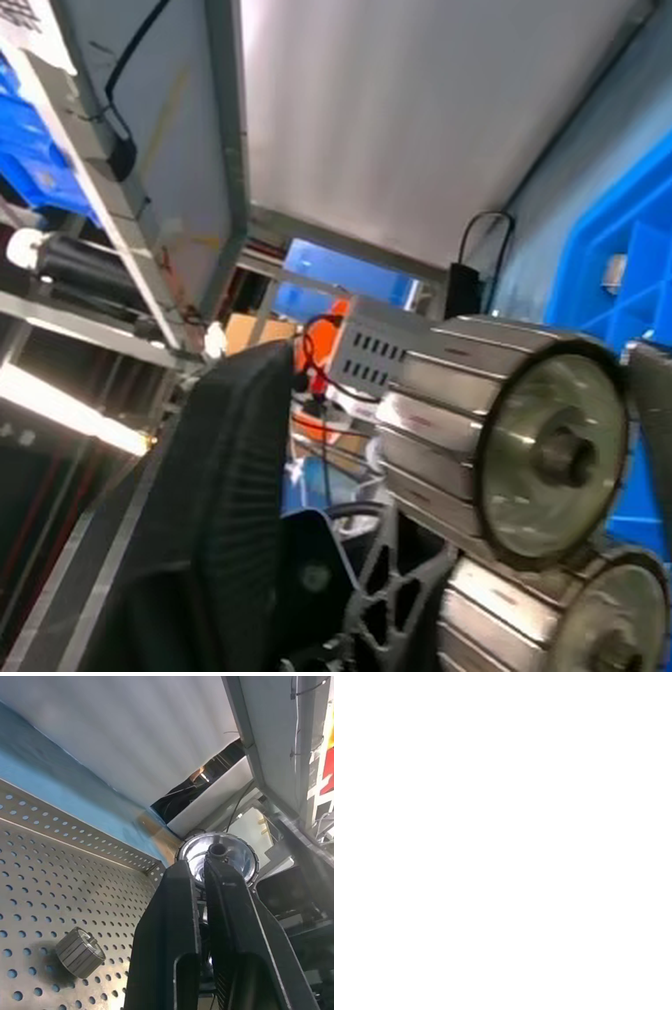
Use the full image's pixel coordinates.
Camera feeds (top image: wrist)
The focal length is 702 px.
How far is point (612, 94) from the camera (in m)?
0.697
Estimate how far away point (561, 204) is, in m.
0.747
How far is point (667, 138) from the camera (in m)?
0.342
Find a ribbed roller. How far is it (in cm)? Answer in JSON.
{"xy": [510, 436], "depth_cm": 9.8}
